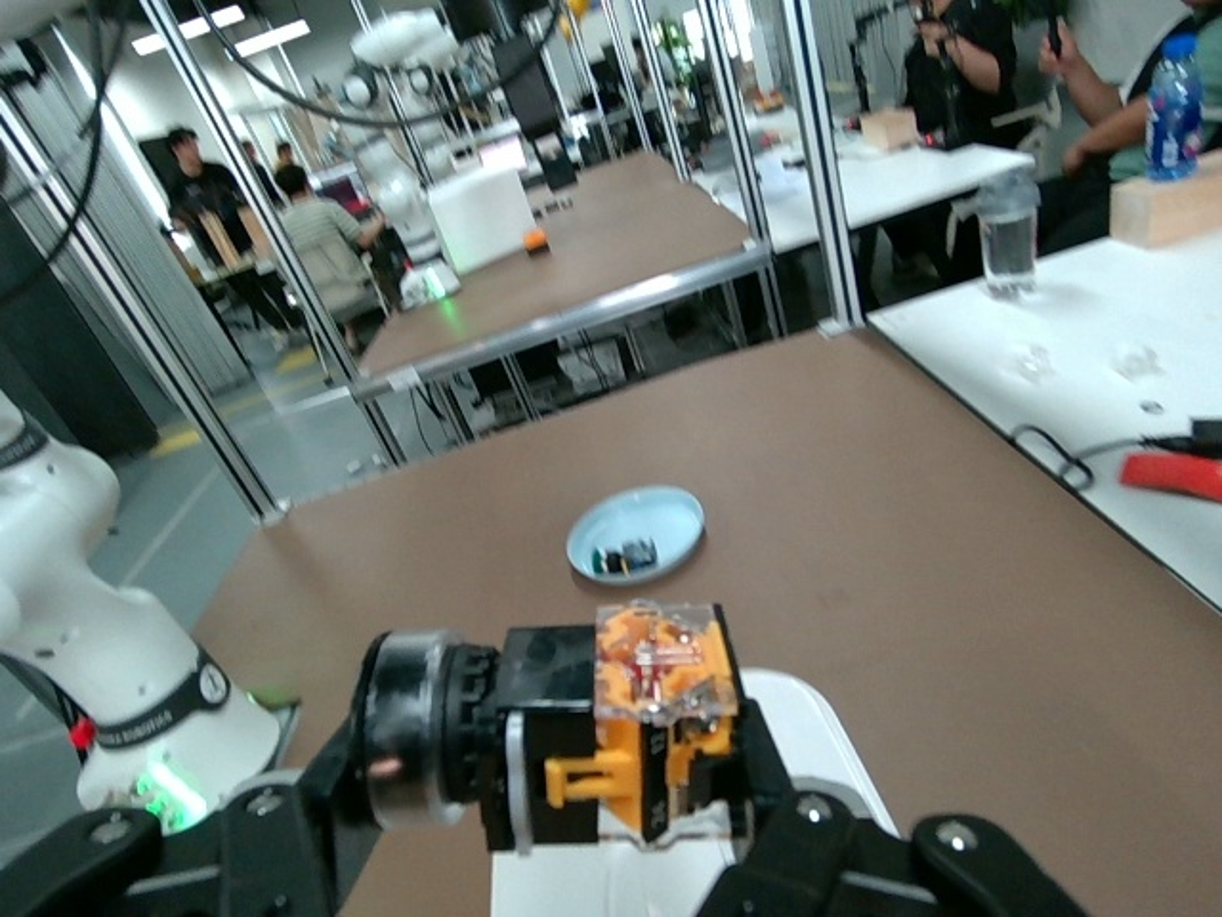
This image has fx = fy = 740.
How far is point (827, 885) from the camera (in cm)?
9.3
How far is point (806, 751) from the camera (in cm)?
46.1
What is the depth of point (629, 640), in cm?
13.8
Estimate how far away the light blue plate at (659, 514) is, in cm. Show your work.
True size ≈ 18.5 cm
Opposite edges: (567, 553), (704, 519)
Size in pixels = sqrt((704 - 567)^2 + (553 - 519)^2) = 141 px
Distance = focal length * true size / size in pixels = 740 * 18.5 / 141 = 97.1 cm
